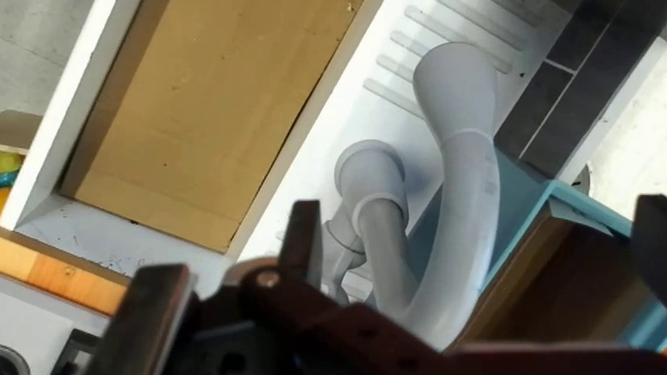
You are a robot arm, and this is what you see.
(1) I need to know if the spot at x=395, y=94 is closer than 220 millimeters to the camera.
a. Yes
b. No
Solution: b
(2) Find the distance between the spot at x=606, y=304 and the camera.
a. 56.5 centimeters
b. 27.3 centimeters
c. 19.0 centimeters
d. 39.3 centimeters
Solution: b
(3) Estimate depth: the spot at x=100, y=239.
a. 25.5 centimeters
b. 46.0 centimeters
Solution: b
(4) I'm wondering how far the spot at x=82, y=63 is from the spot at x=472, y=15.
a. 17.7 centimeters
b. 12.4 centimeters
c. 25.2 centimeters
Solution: c
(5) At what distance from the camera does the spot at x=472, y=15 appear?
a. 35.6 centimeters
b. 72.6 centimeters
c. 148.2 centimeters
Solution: a
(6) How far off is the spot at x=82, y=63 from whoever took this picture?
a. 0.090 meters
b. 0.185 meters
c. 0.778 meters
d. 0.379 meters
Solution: d
